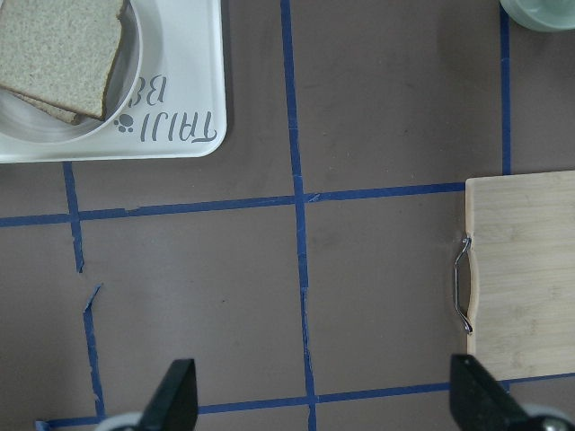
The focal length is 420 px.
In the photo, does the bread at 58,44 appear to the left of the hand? yes
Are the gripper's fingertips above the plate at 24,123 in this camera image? No.
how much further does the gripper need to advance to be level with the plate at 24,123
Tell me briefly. 288 mm in the pointing direction.
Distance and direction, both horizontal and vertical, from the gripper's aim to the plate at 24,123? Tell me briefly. It needs 289 mm to the left and 123 mm up.
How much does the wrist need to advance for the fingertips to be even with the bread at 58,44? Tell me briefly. Approx. 248 mm.
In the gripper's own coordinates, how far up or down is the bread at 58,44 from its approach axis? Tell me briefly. You need 191 mm up.
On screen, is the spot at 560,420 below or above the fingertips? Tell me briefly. In the picture, the spot at 560,420 is below the fingertips.
